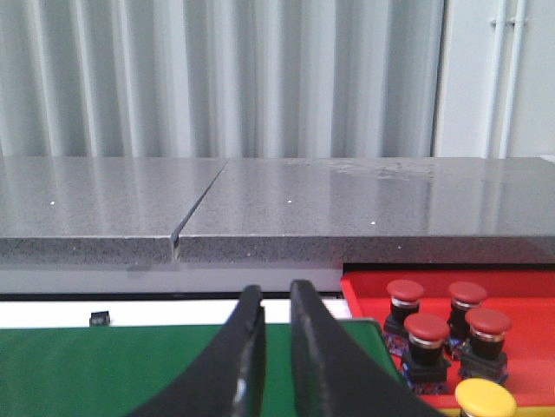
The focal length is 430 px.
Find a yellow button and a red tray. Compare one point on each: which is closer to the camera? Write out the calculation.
Yellow button: pixel (482, 399), depth ≈ 29.1 cm
Red tray: pixel (523, 294), depth ≈ 57.3 cm
Comparison: 29.1 < 57.3
Closer to the camera: yellow button
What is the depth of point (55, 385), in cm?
31.7
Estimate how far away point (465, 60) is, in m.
1.061
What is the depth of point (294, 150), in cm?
118.5
